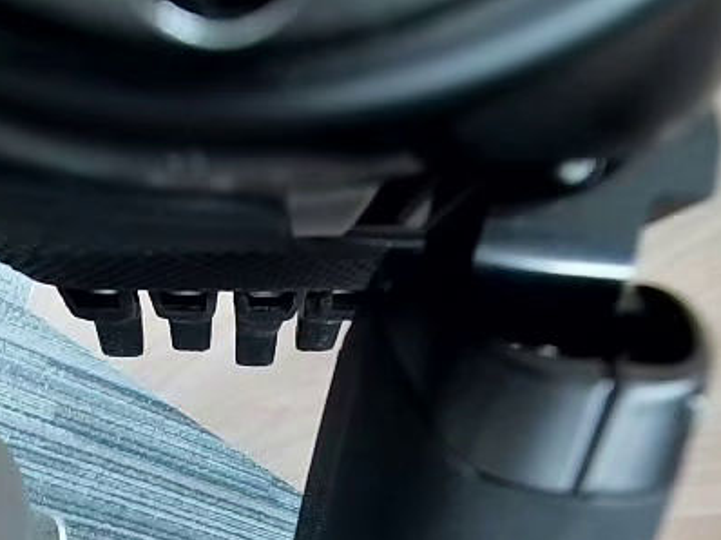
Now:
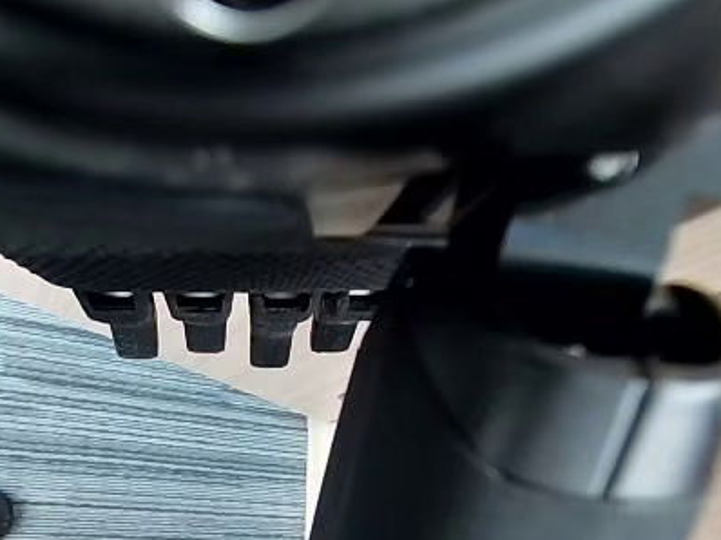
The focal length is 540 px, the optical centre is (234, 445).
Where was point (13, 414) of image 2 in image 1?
[50, 466]
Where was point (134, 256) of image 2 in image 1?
on the gripper
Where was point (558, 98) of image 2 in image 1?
on the gripper
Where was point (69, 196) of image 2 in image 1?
on the gripper
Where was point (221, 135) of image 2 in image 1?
on the gripper
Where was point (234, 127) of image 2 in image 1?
on the gripper
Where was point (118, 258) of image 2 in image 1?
on the gripper
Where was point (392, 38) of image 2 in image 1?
on the gripper
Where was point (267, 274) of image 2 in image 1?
on the gripper
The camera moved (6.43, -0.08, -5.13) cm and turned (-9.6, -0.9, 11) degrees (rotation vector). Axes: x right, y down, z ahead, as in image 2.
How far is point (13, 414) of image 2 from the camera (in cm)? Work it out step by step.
In image 1: (50, 466)
Lens distortion: small
With the camera's turn undone = (50, 466) rotated by (9.6, 0.9, -11) degrees = (58, 410)
Disparity in x = 58 - 13 = 45 px
Pixels from centre = 58 - 234 = -176 px
Depth = (focal length * move right - pixels from centre * move ahead) / disparity = (540 * 6.43 - (-176) * (-5.13)) / 45 = (3472.2 - 902.88) / 45 = 2569.32 / 45 = 57.1 cm
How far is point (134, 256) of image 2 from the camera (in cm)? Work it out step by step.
In image 1: it moves with the camera, so can't triangulate
Depth: about 6.7 cm
